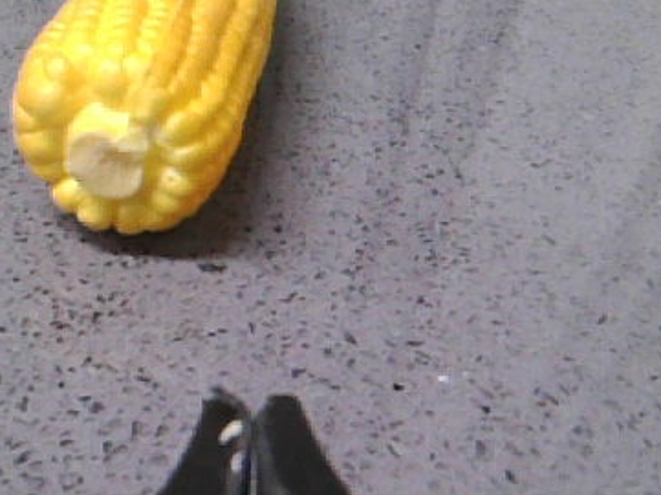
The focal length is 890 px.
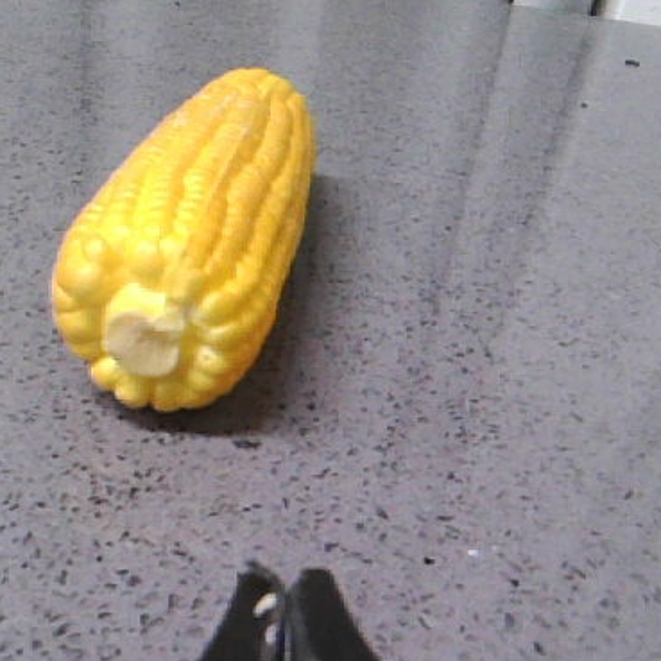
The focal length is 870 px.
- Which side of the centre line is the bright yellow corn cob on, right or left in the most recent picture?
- Left.
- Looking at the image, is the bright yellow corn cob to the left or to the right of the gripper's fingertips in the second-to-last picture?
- Left.
